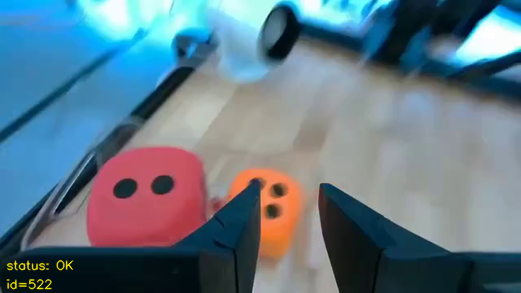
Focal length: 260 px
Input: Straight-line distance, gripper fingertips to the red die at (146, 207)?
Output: 5.4 inches.
